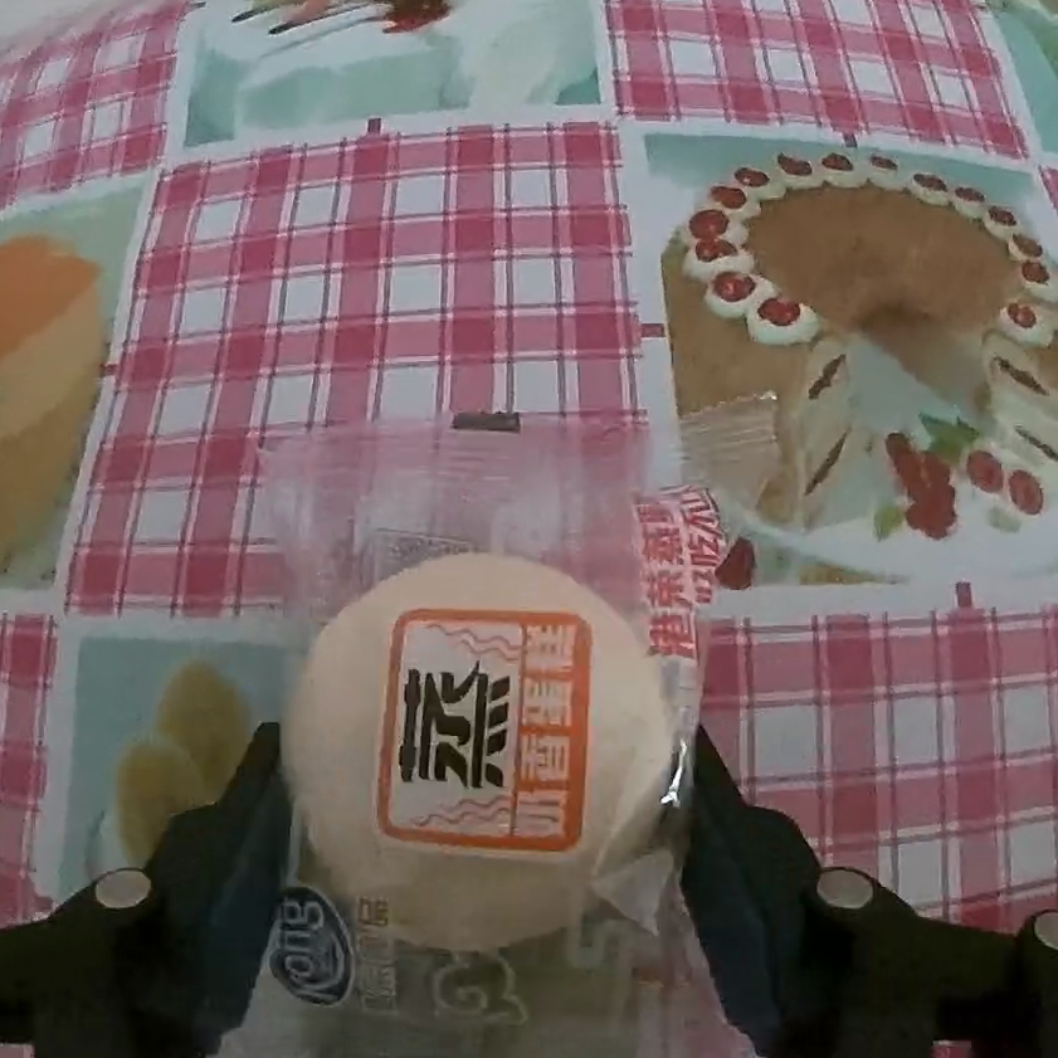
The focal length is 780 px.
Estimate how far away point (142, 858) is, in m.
0.13
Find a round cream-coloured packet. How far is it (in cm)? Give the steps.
Location: (474, 726)
Opposite edges: (338, 614), (607, 872)
Apparent span = √((607 - 338)² + (872 - 614)²) = 373 px
True span ≈ 4.7 cm
Depth = focal length × true span / apparent span = 780 × 4.7 / 373 = 9.8 cm
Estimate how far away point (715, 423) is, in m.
0.15
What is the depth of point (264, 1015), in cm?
11.8
